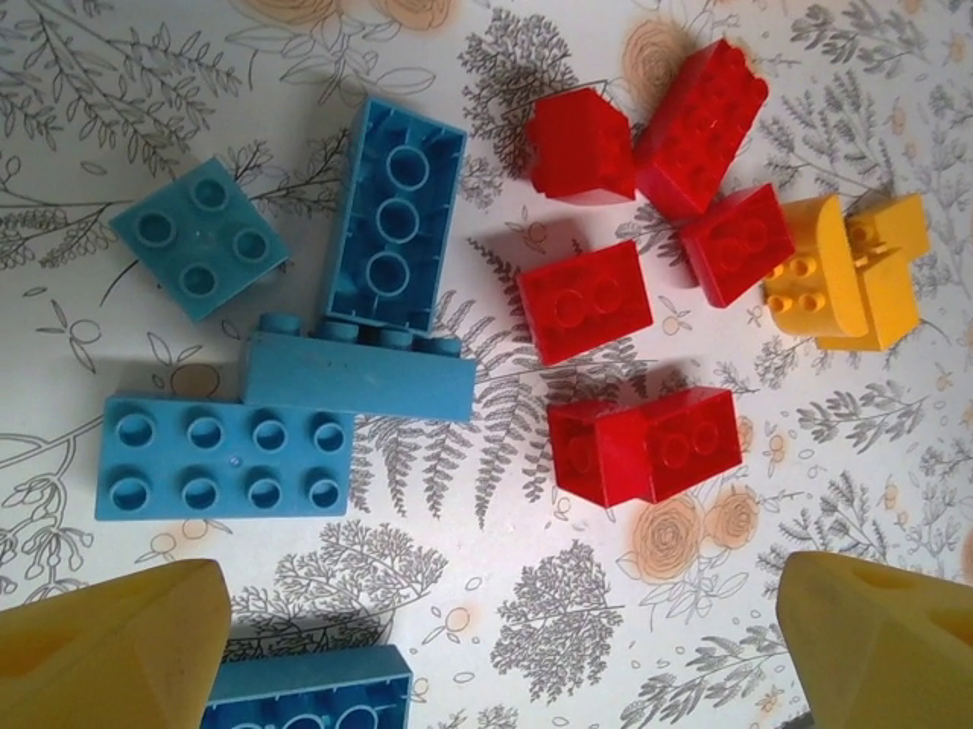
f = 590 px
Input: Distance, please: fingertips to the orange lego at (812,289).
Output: 8.6 in.
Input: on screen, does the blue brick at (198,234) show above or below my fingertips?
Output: Above.
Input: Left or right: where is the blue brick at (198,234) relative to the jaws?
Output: Left.
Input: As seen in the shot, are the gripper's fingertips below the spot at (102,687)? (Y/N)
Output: N.
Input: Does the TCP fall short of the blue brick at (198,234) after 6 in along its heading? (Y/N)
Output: N.
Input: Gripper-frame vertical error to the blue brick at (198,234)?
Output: Up by 1.4 in.
